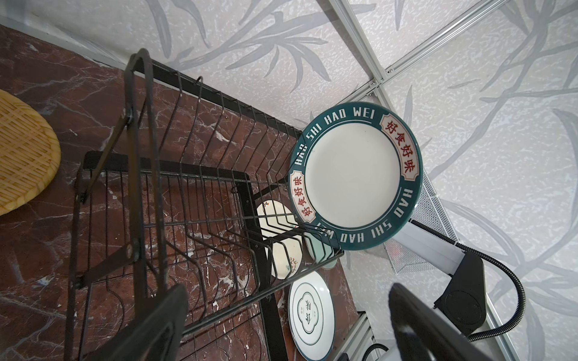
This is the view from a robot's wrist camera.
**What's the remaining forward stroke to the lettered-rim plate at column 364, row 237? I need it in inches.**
6.0 inches ahead.

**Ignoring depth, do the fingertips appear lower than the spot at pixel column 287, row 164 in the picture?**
Yes.

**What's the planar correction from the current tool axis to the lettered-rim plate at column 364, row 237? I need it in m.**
It's 0.106 meters right and 0.105 meters down in the gripper's frame.

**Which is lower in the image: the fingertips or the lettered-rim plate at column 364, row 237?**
In the image, the fingertips appear lower than the lettered-rim plate at column 364, row 237.

